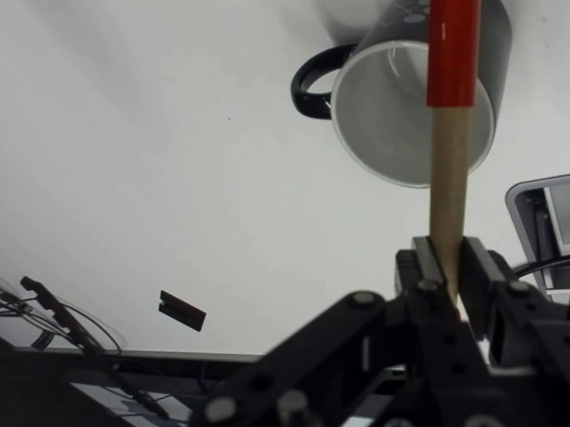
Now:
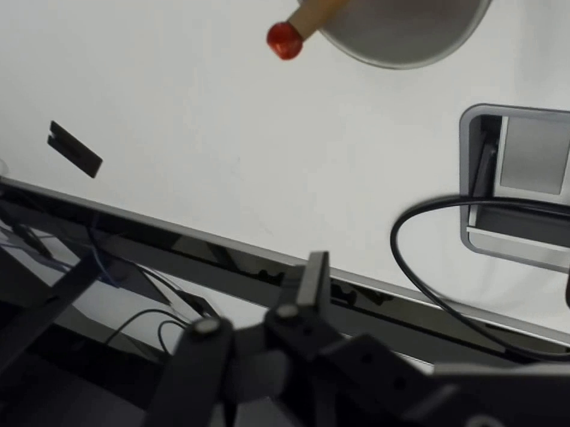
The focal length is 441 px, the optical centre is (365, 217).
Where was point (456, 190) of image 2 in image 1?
[524, 259]
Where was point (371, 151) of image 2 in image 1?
hidden
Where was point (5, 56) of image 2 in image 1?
[122, 250]
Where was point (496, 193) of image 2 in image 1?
[563, 252]
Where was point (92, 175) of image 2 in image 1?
[198, 329]
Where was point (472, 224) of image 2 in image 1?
[550, 287]
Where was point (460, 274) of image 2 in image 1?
hidden
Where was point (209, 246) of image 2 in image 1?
hidden
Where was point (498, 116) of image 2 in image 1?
[539, 188]
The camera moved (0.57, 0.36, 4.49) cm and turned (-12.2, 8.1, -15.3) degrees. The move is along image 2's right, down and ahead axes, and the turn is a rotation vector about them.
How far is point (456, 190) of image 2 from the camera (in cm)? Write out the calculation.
In image 1: (524, 259)
Lens distortion: small
Without the rotation = (524, 259) rotated by (12.2, -8.1, 15.3) degrees = (453, 197)
Parallax in y = 197 - 190 = 7 px, too small to triangulate
Estimated depth ≈ 35.5 cm
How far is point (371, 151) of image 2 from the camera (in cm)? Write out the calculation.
In image 1: hidden, so can't triangulate
Estimated depth ≈ 36.1 cm
